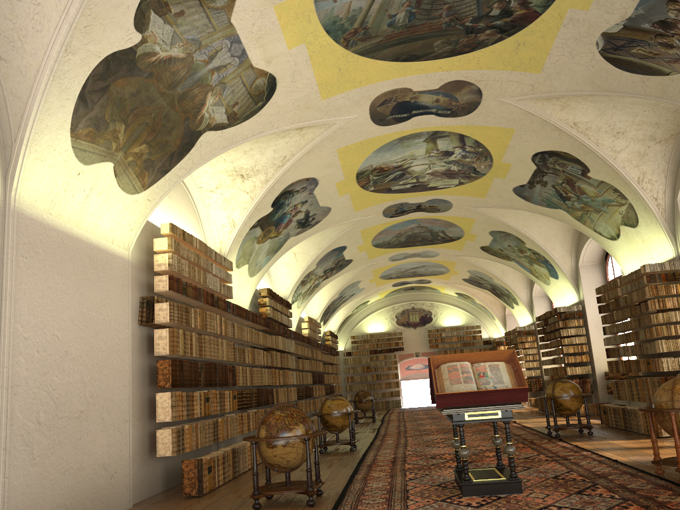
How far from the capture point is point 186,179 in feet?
44.3

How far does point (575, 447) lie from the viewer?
40.1 feet

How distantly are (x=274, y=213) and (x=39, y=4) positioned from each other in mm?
9292

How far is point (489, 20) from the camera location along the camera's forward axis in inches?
389

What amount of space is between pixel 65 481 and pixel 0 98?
4866 millimetres

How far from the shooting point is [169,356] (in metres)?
10.7

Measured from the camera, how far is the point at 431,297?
39.4 metres

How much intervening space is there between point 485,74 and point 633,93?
2.71 m

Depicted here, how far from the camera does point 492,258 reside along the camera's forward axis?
26166mm

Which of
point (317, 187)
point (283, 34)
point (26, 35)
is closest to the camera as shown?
point (26, 35)

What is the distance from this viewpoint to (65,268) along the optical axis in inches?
320

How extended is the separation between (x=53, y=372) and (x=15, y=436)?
3.40 ft

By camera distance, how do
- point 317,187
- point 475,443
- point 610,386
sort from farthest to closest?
1. point 610,386
2. point 317,187
3. point 475,443

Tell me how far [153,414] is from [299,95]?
6.51 metres

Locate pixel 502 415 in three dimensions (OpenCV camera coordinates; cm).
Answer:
(225, 206, 817)

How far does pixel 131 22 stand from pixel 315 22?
3.03 m

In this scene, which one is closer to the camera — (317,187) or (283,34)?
(283,34)

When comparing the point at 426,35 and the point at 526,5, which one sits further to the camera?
the point at 426,35

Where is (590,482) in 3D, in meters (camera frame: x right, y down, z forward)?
(3.56, 3.06, 8.35)

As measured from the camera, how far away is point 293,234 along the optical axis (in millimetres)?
18041

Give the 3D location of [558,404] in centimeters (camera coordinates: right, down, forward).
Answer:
(542, 340, 1458)

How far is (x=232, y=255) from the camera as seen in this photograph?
49.6 feet

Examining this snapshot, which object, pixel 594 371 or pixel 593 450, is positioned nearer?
pixel 593 450
